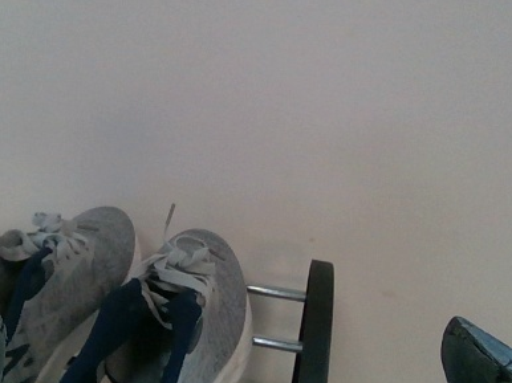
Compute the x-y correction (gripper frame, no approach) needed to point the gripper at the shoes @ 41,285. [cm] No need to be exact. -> 9 cm left; 13 cm down
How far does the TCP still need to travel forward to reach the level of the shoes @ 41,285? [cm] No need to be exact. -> roughly 18 cm
